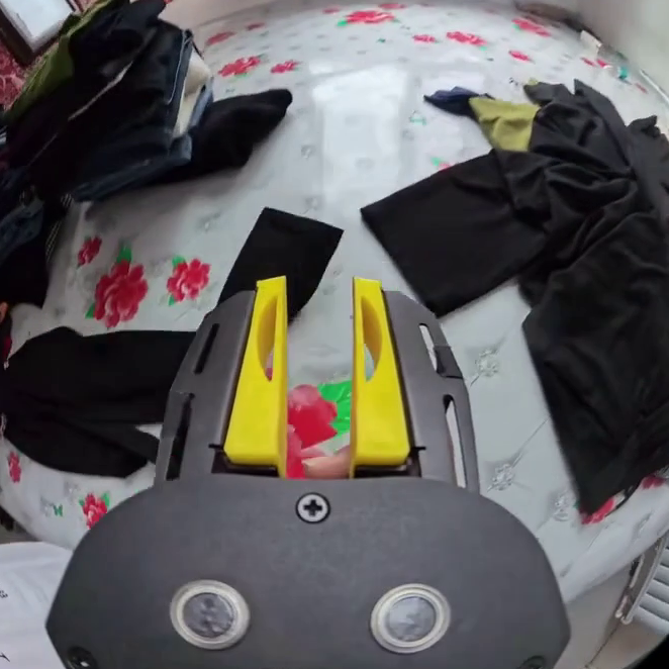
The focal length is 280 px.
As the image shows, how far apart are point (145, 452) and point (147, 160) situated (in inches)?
21.71

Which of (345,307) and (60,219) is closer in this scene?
(345,307)

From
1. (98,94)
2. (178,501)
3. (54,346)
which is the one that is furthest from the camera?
(54,346)

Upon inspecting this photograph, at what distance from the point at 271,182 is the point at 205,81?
0.994 feet

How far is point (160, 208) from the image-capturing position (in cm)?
51.4

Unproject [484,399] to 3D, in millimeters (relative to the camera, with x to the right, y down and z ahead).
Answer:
(206, 94, 365)

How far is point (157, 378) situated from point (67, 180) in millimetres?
480

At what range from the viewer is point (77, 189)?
43.8cm

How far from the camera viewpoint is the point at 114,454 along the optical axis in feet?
1.25

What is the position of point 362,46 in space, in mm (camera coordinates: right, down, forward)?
(126, -912, 613)

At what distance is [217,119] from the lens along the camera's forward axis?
0.42 m

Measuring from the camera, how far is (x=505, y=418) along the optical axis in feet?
1.17

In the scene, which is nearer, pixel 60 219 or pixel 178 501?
pixel 178 501

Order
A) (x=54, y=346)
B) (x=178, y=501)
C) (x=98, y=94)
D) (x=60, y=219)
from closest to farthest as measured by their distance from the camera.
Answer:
(x=178, y=501)
(x=98, y=94)
(x=54, y=346)
(x=60, y=219)

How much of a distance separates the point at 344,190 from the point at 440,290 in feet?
0.82

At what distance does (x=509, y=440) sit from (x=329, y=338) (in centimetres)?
29.5

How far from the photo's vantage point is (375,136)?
497mm

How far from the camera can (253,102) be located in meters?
0.44

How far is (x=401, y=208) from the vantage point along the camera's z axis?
0.43 m

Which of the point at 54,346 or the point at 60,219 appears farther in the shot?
the point at 60,219

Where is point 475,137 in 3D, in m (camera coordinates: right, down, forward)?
(0.318, -0.401, 0.476)

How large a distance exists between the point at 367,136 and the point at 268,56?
2.086 feet

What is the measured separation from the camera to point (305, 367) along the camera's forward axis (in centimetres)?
40.0
